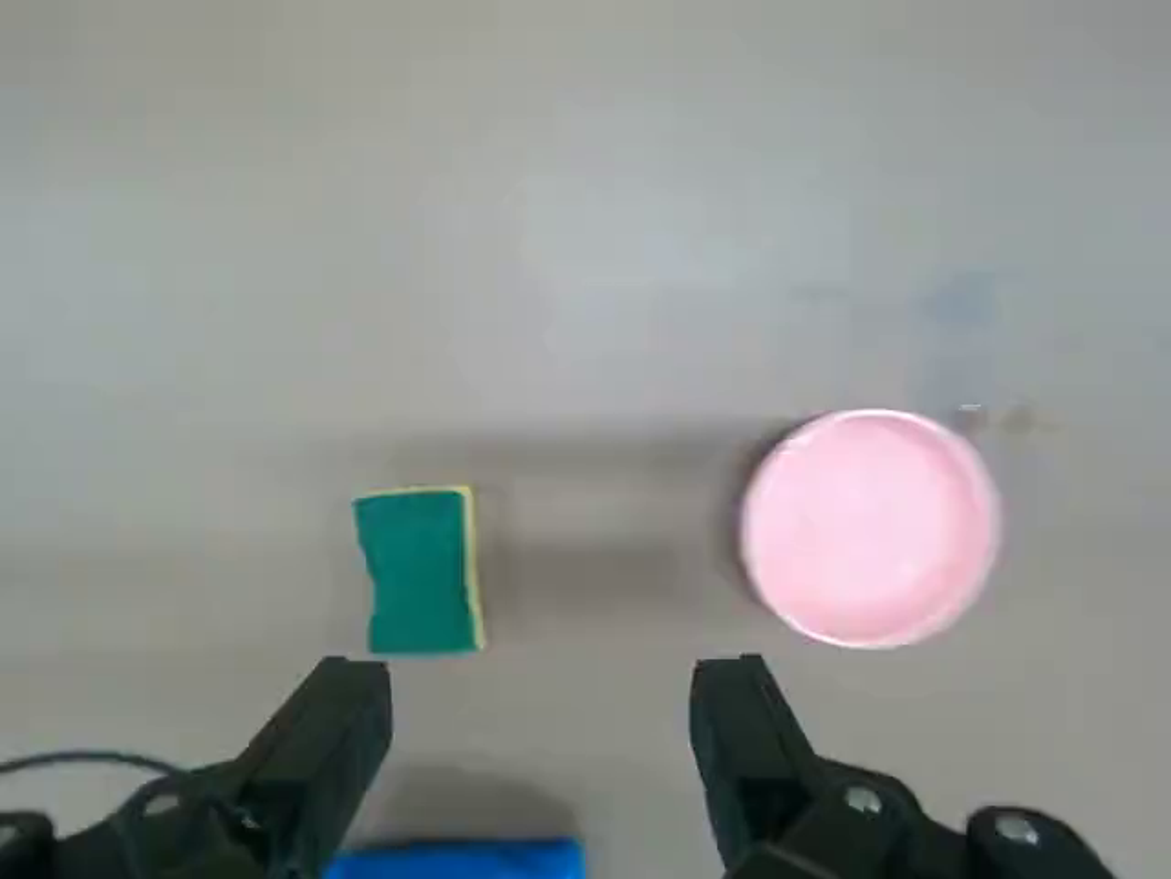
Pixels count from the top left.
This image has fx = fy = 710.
Question: wondering how long the sponge is
Answer: 10.5 centimetres.

Question: Can you estimate how wide the sponge actually is?
Answer: 6.7 centimetres.

